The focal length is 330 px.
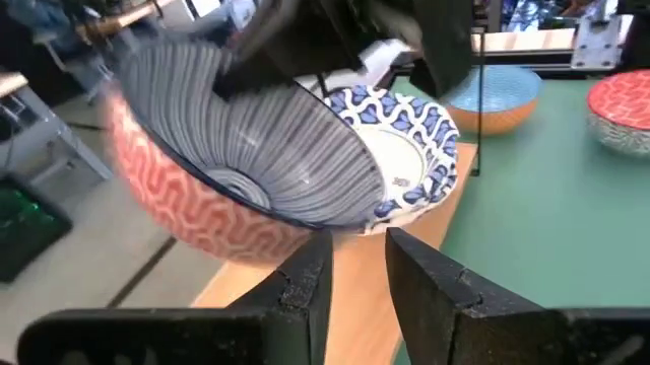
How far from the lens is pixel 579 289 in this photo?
291mm

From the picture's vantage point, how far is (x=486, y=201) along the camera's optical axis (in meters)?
0.389

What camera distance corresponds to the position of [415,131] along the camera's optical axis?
1.216 feet

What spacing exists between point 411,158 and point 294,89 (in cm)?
20.3

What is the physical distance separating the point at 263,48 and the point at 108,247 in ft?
7.796

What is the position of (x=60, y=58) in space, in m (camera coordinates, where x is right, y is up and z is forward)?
(-2.965, 1.416, 3.608)

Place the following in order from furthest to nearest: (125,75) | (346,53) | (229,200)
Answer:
1. (346,53)
2. (125,75)
3. (229,200)

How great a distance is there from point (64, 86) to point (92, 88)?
0.266 meters

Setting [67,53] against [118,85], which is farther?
[67,53]

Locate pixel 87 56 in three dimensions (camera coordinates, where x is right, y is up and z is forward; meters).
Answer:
(-2.627, 1.420, 3.561)

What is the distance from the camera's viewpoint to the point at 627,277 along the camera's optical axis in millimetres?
287

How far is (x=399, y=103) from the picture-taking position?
0.379 meters

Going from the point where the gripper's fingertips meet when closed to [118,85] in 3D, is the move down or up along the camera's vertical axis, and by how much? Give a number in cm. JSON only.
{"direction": "up", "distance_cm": 5.5}

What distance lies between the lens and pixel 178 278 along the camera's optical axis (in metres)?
1.697

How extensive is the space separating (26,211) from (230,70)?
110.85 inches

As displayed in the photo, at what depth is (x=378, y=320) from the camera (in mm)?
276

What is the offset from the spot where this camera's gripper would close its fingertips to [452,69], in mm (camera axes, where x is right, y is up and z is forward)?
(39, 65, 19)

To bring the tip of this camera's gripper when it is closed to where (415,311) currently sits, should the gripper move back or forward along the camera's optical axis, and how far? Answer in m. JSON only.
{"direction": "back", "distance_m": 0.031}

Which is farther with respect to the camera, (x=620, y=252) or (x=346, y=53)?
(x=620, y=252)

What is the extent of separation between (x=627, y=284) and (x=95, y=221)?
9.217ft

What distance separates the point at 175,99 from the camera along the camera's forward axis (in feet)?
0.519

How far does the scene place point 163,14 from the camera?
324.0 cm

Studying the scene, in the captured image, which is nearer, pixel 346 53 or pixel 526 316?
pixel 526 316

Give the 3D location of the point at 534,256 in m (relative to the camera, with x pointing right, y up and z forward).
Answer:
(0.206, -0.070, 0.325)

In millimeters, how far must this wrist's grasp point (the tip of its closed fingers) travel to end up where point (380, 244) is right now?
228

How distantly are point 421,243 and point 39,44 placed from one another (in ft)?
15.906

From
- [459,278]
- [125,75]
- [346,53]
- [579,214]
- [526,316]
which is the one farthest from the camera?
[579,214]
